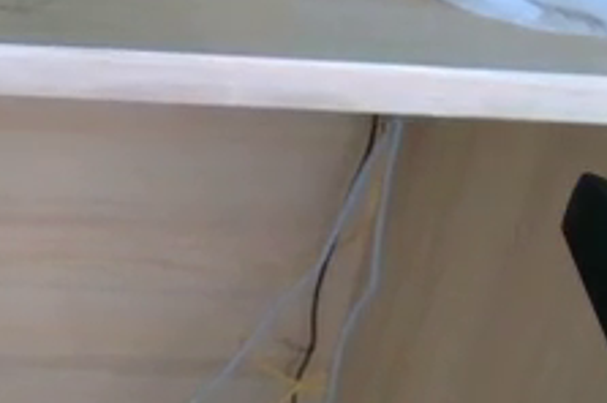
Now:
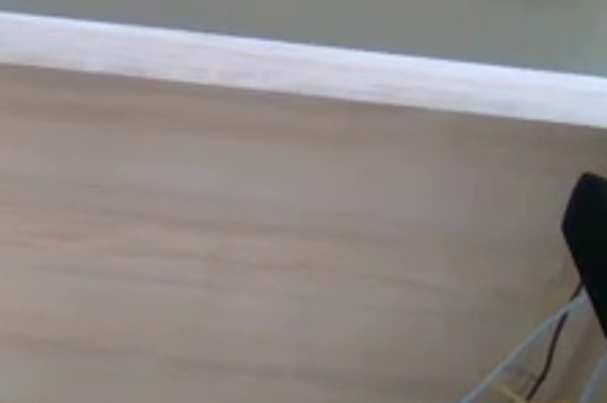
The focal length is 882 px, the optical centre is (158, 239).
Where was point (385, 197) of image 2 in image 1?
[122, 179]
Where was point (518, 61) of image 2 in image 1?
out of view
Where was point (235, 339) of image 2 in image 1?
[4, 331]
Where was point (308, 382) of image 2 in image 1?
[87, 370]
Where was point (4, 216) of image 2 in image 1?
out of view
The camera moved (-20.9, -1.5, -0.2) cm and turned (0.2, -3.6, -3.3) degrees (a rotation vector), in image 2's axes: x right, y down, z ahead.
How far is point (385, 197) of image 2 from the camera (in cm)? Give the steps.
Same point in image 1: (122, 179)
Lens distortion: small
With the camera's turn undone = (122, 179) rotated by (-0.2, 3.6, 3.3) degrees = (181, 182)
Shift in x = 181 - 385 = -204 px
Pixels from centre = 181 - 158 = 23 px
Depth = (focal length × move right - pixels from centre × move ahead) / shift = (882 × (-20.9) - 23 × (-0.2)) / (-204) = (-18433.8 - (-4.6)) / (-204) = -18429.2 / (-204) = 90.3 cm
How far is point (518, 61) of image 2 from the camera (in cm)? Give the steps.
Same point in image 1: out of view, so can't triangulate
Depth by eye ≈ 30.1 cm
